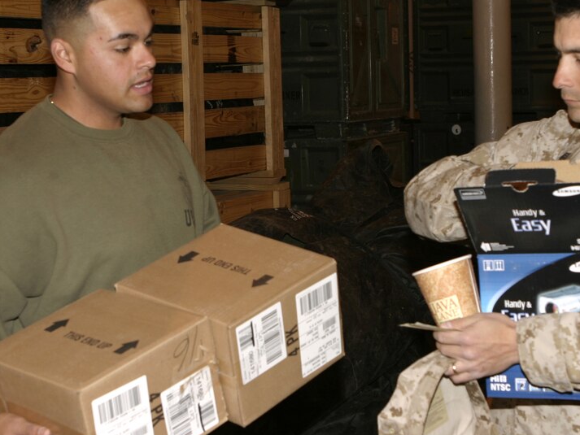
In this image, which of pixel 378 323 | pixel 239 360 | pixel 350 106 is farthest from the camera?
pixel 350 106

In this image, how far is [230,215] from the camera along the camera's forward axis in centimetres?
488

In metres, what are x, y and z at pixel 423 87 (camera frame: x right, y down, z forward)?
(1.26, -1.23, 9.10)

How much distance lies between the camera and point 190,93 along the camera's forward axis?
4.63 metres

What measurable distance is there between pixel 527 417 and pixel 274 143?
324cm

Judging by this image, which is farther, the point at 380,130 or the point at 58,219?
the point at 380,130

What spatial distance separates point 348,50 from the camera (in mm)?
6763

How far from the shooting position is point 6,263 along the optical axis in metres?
2.11

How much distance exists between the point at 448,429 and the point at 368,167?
2380mm

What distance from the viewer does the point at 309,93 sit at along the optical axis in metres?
6.82

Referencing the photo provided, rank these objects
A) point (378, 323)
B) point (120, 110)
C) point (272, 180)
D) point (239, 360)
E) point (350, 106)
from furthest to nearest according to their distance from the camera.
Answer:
point (350, 106) > point (272, 180) > point (378, 323) > point (120, 110) > point (239, 360)

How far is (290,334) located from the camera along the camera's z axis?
2.01 meters

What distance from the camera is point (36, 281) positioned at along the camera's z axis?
218 cm

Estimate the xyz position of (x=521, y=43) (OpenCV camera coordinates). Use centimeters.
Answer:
(211, -159, 873)

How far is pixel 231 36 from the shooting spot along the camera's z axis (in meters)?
5.02

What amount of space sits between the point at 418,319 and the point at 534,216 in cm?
208

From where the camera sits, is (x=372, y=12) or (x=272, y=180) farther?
(x=372, y=12)

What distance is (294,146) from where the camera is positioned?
679 cm

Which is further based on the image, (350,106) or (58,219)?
(350,106)

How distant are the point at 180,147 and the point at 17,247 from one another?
0.62 meters

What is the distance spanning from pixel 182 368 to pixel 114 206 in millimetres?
567

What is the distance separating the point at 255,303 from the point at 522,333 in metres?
0.54

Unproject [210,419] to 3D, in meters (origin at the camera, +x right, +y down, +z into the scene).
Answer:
(-0.16, 0.40, 1.92)
